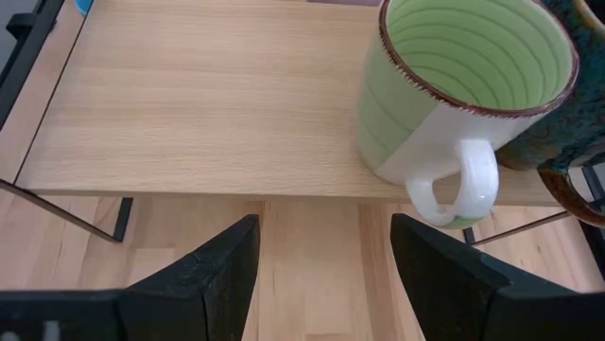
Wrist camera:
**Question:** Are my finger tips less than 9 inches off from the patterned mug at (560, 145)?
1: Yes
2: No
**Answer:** 1: Yes

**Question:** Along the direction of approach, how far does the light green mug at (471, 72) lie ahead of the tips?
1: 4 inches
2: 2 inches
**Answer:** 1: 4 inches

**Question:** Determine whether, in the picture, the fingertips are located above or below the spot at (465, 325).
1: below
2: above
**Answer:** 2: above

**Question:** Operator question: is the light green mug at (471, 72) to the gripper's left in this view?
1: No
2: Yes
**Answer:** 1: No

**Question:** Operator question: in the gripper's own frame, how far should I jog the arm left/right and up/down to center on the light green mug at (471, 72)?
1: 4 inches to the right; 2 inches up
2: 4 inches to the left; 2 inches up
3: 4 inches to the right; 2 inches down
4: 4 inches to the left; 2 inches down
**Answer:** 1: 4 inches to the right; 2 inches up

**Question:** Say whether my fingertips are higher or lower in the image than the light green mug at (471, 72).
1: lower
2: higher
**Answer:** 1: lower

